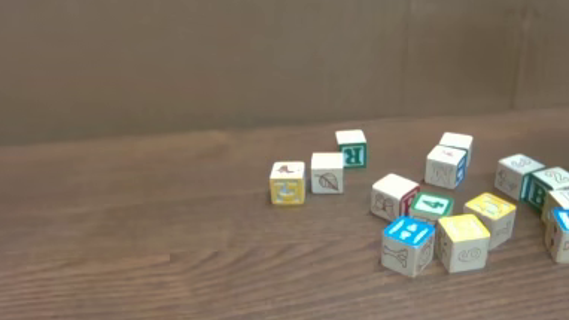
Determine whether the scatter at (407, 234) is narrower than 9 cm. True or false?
True
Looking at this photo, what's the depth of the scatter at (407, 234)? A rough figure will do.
36 cm
